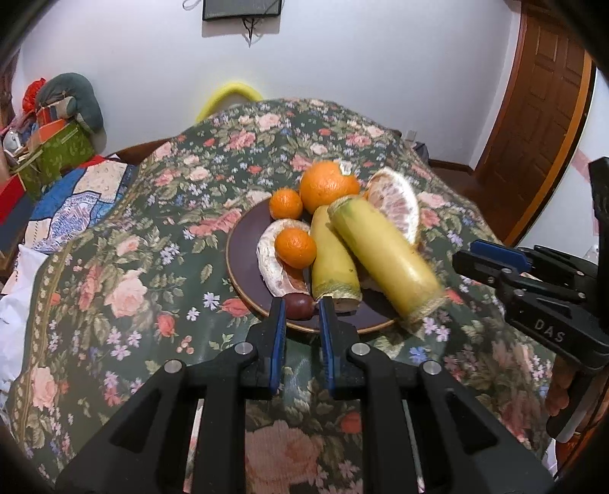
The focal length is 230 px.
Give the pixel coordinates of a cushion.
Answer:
[89,101]

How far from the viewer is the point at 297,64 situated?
1026 mm

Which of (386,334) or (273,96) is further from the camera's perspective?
(273,96)

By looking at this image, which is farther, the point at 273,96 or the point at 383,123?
the point at 383,123

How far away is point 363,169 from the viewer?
0.370 meters

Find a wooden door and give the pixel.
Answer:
(533, 114)

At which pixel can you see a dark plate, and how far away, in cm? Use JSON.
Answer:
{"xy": [244, 262], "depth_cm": 19.6}

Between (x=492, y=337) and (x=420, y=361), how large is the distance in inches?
3.65

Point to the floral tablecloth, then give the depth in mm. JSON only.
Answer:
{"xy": [114, 266], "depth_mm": 174}

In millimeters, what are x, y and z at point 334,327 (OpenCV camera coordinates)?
(13, 35, 95)

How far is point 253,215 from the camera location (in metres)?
0.244

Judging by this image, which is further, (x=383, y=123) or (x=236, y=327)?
(x=383, y=123)

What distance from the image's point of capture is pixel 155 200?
1.058 ft

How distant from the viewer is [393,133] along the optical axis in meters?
0.536

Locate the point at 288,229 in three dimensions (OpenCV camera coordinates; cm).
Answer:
(-1.3, -1.2, 17.7)

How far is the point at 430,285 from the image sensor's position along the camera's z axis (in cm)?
13.4

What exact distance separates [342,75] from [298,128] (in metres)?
1.037

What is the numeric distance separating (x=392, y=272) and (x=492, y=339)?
0.144 meters

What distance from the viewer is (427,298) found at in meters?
0.131

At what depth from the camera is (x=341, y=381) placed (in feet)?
0.223

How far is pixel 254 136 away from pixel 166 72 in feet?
3.478
